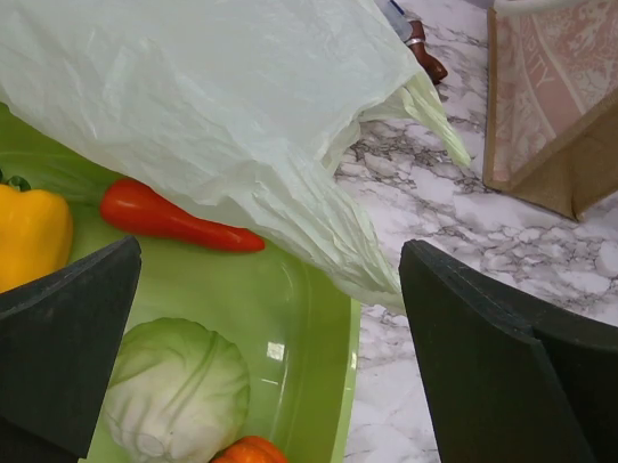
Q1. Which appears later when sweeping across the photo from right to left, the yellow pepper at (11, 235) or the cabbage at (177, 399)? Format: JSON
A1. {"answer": "the yellow pepper"}

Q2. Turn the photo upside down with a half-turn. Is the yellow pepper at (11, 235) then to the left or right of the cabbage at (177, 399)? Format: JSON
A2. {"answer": "right"}

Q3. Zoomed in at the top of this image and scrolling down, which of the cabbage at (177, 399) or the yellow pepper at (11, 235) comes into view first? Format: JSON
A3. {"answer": "the yellow pepper"}

